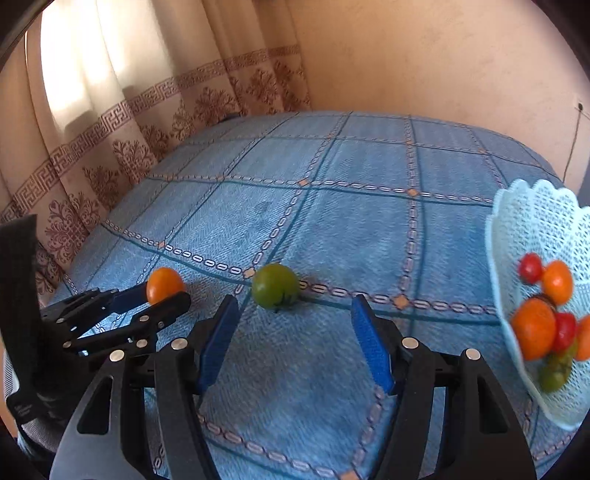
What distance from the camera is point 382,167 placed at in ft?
0.831

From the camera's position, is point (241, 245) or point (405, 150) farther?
point (405, 150)

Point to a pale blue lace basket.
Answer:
(531,218)

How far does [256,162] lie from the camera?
0.315 meters

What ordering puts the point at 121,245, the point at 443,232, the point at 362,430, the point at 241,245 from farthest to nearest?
the point at 121,245
the point at 241,245
the point at 443,232
the point at 362,430

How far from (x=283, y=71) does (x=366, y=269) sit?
107.0 centimetres

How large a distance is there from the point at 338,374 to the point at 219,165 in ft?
1.081

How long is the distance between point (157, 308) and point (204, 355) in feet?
0.304

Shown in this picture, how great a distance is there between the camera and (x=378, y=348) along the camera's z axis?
0.077 meters

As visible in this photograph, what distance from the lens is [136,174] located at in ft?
1.303

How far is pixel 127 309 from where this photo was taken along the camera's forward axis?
0.502ft

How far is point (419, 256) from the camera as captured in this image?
16.7 centimetres

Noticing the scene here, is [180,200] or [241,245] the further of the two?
[180,200]

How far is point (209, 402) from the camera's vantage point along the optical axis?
0.125m

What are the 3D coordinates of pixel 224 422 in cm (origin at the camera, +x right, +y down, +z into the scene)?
(-4.7, 12.4, 11.4)

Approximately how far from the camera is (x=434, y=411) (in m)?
0.091

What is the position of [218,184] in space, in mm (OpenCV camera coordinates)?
(-105, -82, 300)

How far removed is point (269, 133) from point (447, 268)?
1.167 ft
